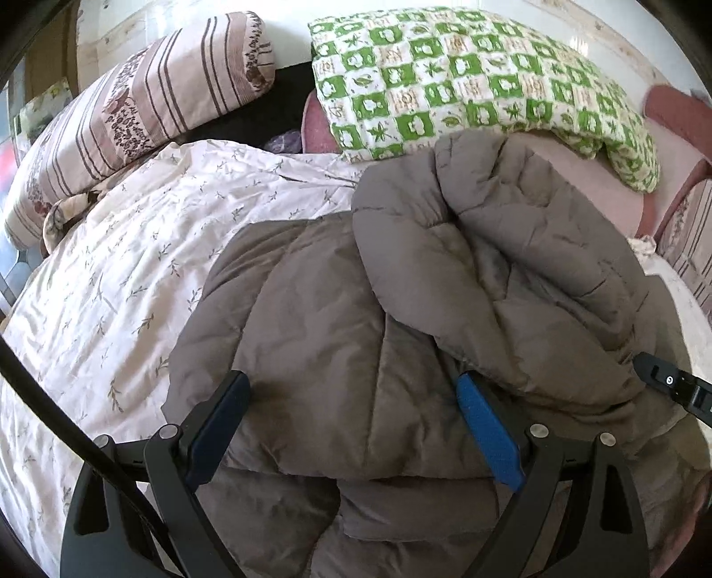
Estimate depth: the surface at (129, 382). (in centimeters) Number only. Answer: 14.8
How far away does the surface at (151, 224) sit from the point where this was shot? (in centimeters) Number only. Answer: 29.0
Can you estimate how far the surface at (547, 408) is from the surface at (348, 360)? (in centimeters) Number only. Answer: 9.4
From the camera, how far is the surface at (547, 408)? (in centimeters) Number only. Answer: 9.3
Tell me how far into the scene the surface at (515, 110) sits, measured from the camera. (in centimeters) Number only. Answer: 24.8
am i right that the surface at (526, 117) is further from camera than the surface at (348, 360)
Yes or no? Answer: Yes.
